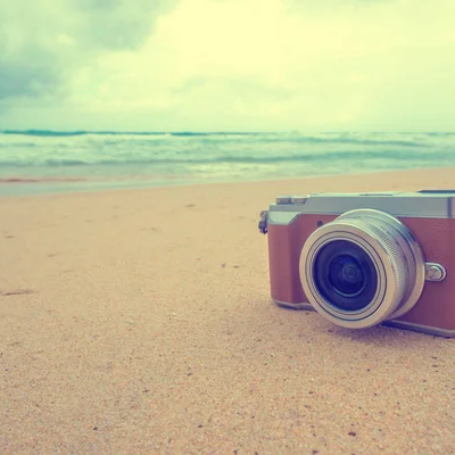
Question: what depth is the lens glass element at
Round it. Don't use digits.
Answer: thirty-four centimetres

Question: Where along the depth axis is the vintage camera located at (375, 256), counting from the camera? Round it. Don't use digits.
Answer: thirty-two centimetres

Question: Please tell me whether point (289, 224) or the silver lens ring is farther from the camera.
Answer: point (289, 224)

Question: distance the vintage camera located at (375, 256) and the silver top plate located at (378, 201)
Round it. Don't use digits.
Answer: four centimetres

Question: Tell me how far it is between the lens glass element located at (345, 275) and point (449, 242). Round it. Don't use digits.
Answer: five centimetres

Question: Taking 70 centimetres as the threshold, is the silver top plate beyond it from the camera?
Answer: no

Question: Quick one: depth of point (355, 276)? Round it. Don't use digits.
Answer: thirty-four centimetres

